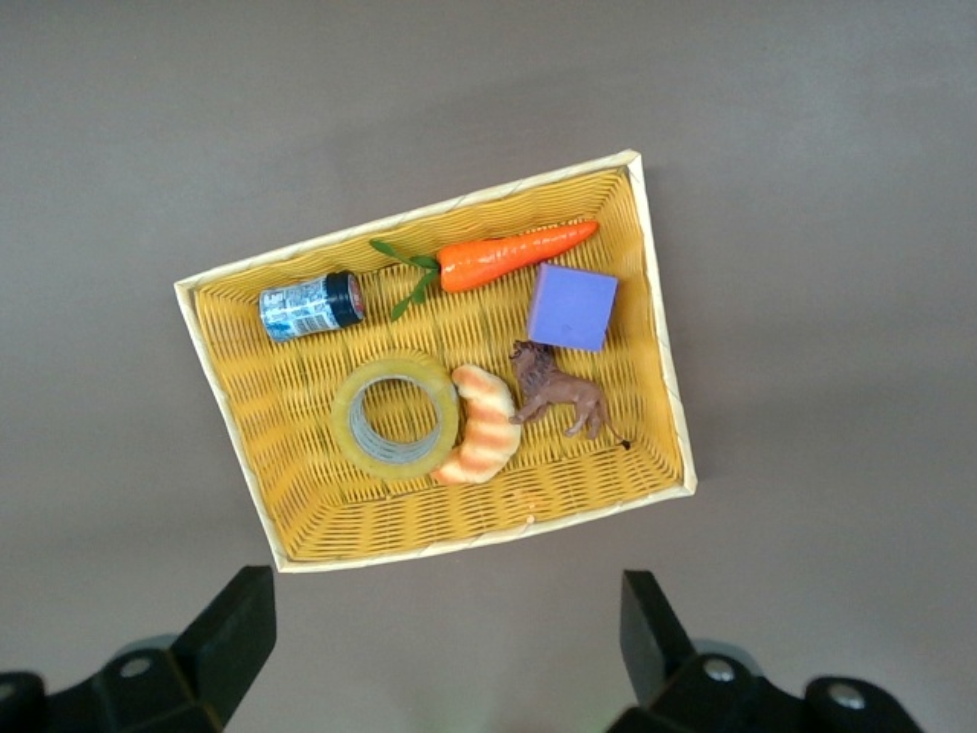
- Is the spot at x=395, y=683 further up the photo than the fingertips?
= No
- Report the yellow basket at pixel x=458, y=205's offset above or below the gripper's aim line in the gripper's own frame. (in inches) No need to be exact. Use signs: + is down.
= -6
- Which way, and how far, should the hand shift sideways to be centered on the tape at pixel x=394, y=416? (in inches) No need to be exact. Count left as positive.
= +3
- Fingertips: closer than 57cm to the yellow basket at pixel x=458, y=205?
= Yes
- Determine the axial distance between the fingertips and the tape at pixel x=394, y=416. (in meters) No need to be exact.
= 0.40
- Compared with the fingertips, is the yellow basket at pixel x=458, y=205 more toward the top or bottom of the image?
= Top
